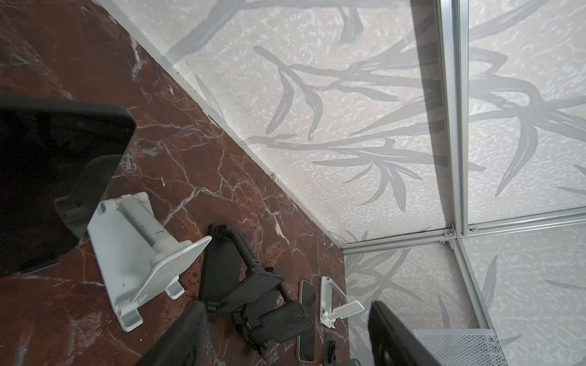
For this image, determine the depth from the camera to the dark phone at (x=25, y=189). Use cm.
Approximately 11.8 cm.
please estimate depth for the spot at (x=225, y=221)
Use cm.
Approximately 39.8 cm.
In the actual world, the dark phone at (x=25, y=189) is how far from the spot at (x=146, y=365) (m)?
Approximately 0.121 m.
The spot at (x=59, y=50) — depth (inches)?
Approximately 9.6 in.
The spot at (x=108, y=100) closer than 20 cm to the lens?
No.
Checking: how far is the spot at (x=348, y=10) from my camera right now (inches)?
Approximately 13.1 in.
